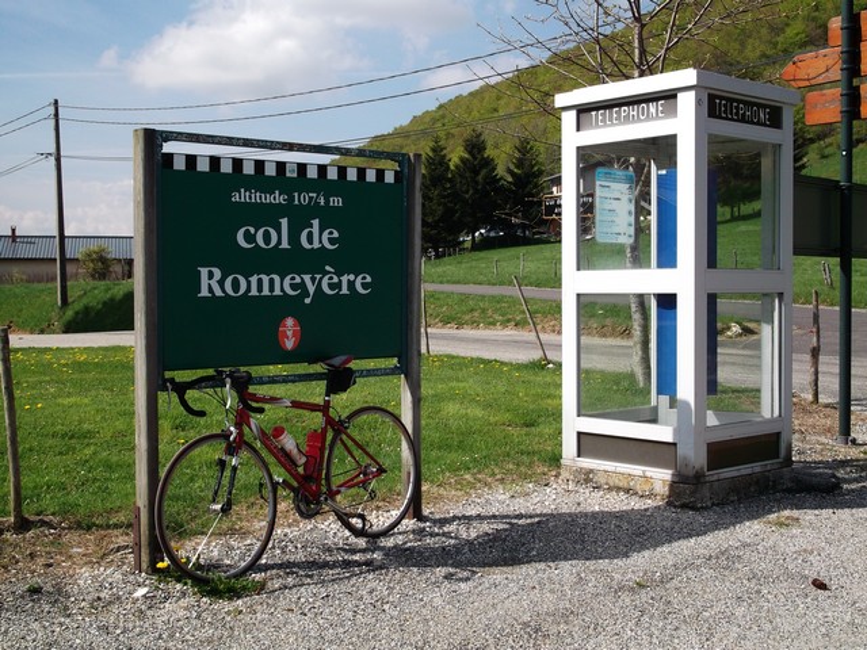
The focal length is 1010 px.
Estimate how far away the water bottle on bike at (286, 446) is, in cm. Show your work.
Edges: (272, 428), (304, 463)
Actual size: about 27.2 cm
Size in pixels = sqrt((304 - 272)^2 + (463 - 428)^2) = 47 px
Distance = focal length * actual size / size in pixels = 1010 * 27.2 / 47 = 584.5 cm
